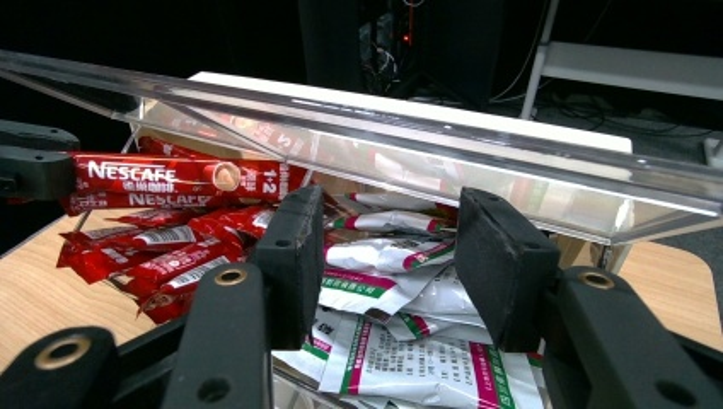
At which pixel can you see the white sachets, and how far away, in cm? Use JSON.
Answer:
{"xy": [401, 293], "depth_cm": 15.2}

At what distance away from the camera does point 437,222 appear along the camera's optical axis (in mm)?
168

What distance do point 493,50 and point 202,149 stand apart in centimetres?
149.1

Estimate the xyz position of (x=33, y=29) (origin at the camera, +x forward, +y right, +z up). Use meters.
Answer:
(0.770, -0.683, 0.364)

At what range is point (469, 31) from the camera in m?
1.533

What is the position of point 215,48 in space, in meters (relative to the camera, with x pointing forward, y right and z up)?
(1.170, -0.461, 0.494)

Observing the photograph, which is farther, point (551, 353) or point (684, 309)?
point (684, 309)

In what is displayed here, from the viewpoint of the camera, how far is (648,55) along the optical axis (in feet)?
4.654

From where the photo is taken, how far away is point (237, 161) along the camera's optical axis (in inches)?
7.97

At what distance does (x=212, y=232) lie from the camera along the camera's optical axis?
184mm

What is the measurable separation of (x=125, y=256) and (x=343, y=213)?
4.55 inches

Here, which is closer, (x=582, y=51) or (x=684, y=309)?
(x=684, y=309)

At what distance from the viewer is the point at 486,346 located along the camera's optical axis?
16.0cm

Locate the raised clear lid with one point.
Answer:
(410, 166)

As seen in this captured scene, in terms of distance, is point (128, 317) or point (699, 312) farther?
point (128, 317)

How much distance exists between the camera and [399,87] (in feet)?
6.455

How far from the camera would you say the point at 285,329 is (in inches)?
3.06

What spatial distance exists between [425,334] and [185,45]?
1183mm

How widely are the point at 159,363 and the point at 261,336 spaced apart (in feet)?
0.081
